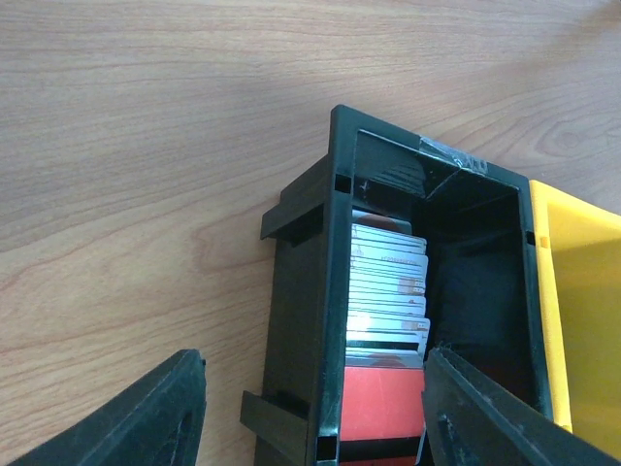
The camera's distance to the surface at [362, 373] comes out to 7 inches.
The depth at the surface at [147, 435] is 3 inches.
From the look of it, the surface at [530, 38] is 16 inches from the camera.
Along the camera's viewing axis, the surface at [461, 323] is 8 inches out.
